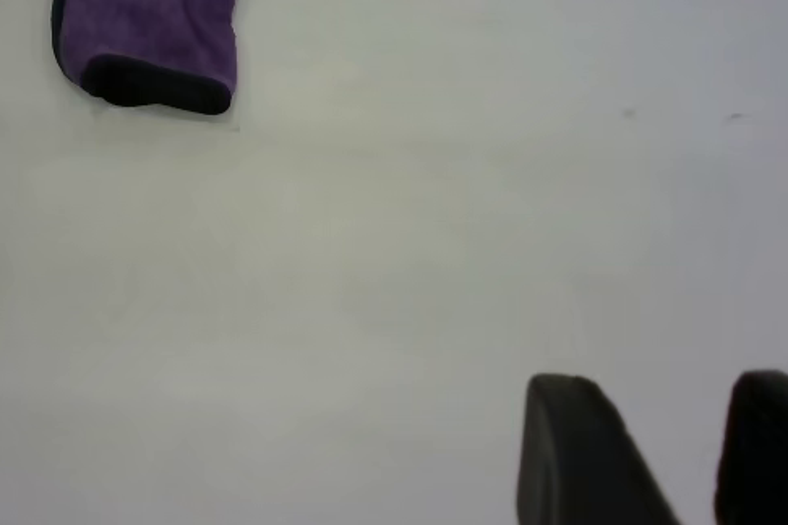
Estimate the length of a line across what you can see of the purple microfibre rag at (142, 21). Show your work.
Physical span ~ 10.8 cm
Endpoints: (52, 12), (232, 30)
Span in the image = sqrt((232 - 52)**2 + (30 - 12)**2) = 181 px
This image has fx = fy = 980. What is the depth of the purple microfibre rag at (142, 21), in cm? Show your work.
Depth = focal length * physical span / span in the image = 980 * 10.8 / 181 = 58.5 cm
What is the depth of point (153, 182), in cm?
53.8
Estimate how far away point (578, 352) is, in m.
0.49
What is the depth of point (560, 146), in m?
0.55
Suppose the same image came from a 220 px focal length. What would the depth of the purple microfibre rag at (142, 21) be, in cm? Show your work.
Depth = focal length * physical span / span in the image = 220 * 10.8 / 181 = 13.1 cm
